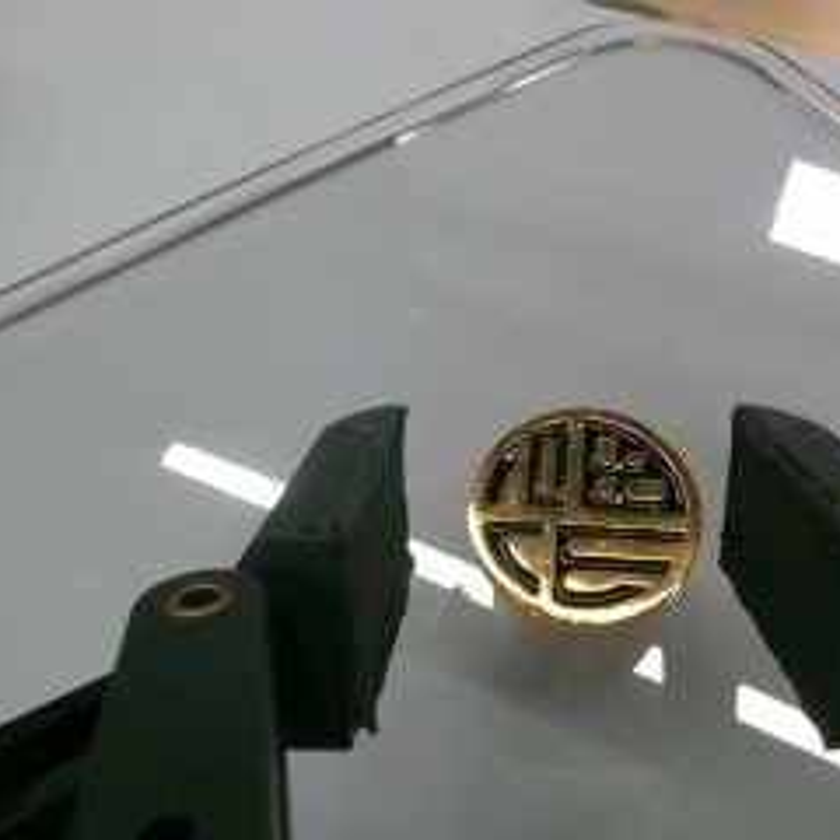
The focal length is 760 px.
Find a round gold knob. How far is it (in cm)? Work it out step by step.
Pixel: (582, 516)
Endpoints: (586, 411), (586, 624)
Apparent span = 624 - 411 = 213 px
True span ≈ 3.3 cm
Depth = focal length × true span / apparent span = 760 × 3.3 / 213 = 11.8 cm
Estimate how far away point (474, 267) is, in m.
0.177
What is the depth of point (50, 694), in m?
0.135
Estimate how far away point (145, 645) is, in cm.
6.1
